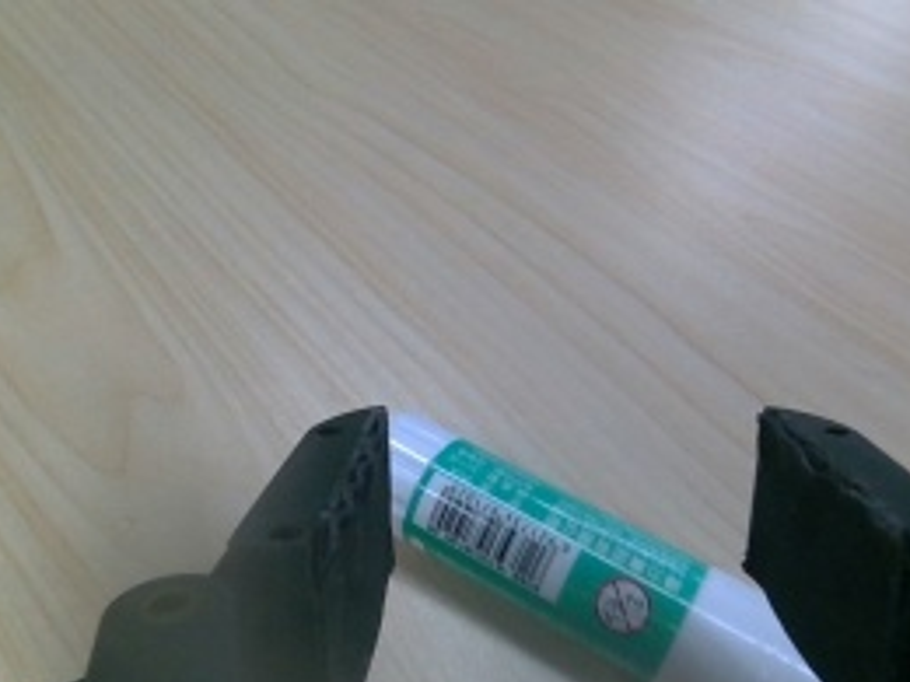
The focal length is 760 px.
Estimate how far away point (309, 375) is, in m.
0.20
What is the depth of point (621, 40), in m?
0.29
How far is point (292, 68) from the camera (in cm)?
28.1
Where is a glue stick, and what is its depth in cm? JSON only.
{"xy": [670, 617], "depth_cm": 13.4}
